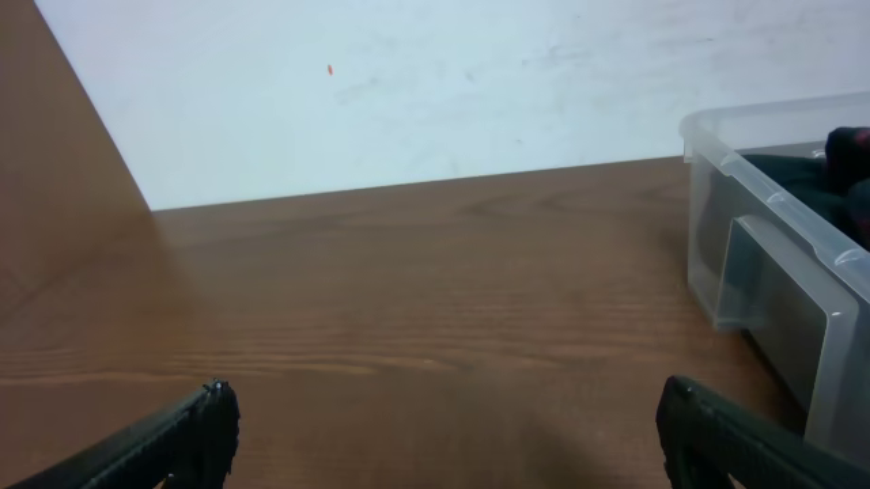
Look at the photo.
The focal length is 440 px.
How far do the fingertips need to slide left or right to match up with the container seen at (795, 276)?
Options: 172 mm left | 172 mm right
172 mm right
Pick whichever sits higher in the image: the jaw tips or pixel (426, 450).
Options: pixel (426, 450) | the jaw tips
the jaw tips
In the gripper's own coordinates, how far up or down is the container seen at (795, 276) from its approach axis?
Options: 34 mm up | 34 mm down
34 mm down
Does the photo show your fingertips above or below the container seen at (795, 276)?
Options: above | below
below
